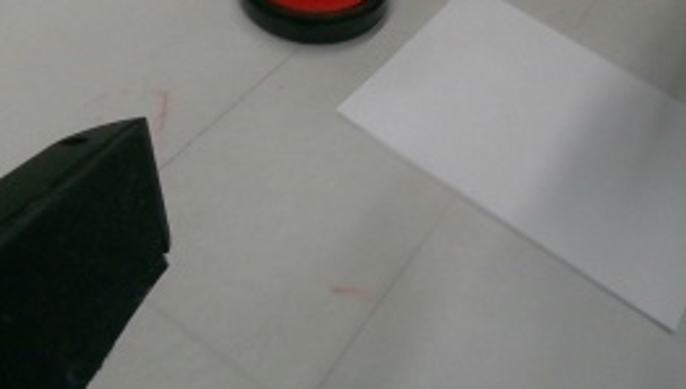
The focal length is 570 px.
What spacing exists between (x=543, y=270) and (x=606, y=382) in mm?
42

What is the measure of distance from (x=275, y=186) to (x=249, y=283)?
0.124 feet

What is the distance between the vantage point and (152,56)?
0.239 m

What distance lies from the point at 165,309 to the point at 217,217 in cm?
3.5

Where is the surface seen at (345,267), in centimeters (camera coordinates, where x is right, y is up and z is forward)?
(0.1, -2.5, 19.4)

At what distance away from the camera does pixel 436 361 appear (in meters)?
0.178

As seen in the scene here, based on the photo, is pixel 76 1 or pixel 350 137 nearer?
pixel 350 137

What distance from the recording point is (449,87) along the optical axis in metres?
0.238

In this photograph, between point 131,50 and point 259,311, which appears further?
point 131,50

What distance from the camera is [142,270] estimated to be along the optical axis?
8.0 centimetres

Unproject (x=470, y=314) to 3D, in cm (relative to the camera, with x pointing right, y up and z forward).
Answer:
(4.3, -4.0, 18.7)

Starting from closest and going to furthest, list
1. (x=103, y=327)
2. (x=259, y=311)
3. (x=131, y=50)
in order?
1. (x=103, y=327)
2. (x=259, y=311)
3. (x=131, y=50)

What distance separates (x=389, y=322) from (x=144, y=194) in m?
0.123

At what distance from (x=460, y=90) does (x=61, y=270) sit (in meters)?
0.197

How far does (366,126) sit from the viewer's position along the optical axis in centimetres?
22.4

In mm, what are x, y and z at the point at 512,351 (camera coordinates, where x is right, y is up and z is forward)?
(56, -51, 180)

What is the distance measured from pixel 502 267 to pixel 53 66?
18.9 centimetres

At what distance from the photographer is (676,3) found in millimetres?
277

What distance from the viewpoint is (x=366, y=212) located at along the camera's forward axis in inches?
8.08

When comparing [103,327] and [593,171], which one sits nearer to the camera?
[103,327]

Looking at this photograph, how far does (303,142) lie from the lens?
220mm

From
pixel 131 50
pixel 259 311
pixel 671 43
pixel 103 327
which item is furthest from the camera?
pixel 671 43

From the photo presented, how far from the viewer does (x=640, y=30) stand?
26.4cm
